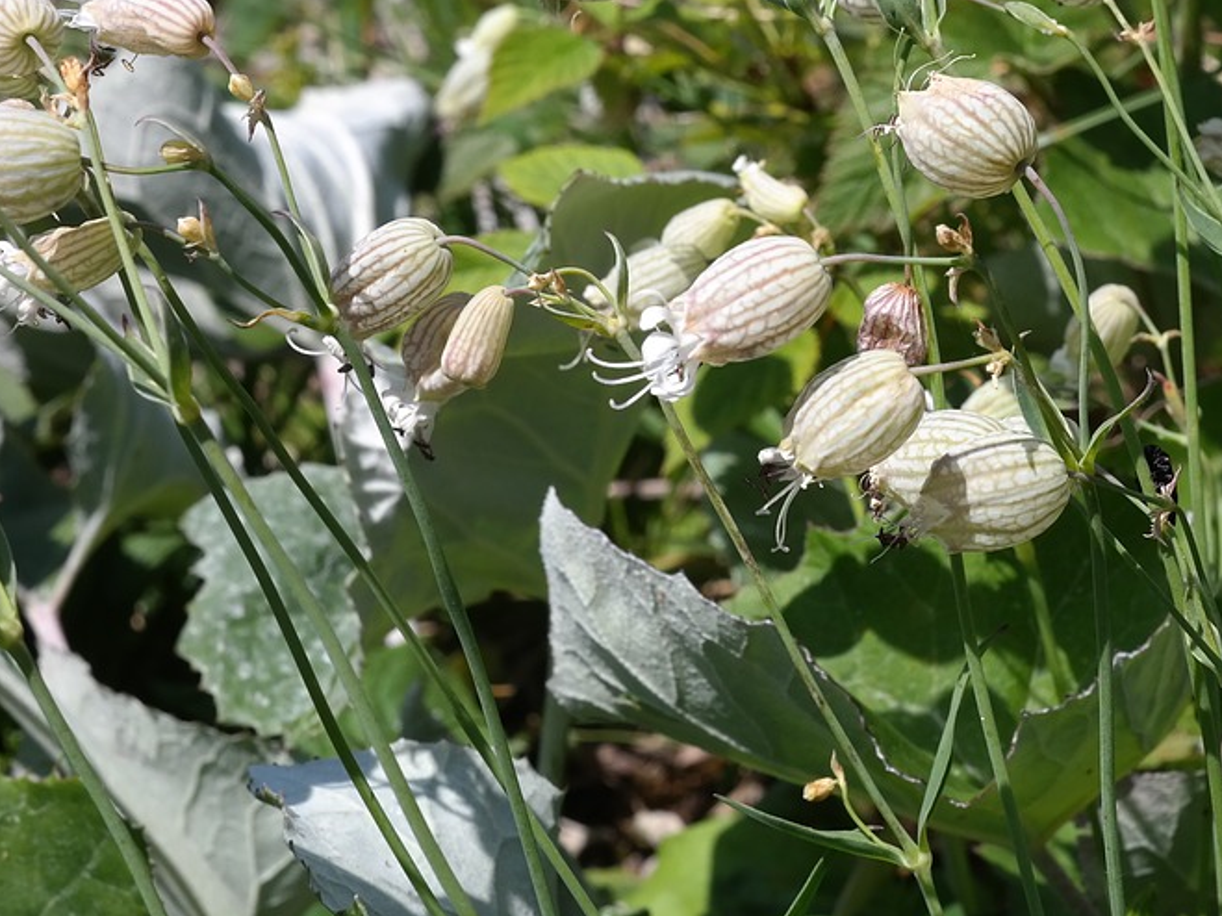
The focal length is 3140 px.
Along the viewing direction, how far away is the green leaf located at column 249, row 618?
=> 45.4 cm.
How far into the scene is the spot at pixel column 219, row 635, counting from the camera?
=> 45.3 cm.
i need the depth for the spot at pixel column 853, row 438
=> 29.8 cm.
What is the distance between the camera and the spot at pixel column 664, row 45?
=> 55.2 cm.
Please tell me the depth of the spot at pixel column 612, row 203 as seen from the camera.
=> 42.3 cm.
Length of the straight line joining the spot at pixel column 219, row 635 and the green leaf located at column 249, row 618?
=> 0.5 cm.
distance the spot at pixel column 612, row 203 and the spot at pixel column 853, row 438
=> 13.2 cm.
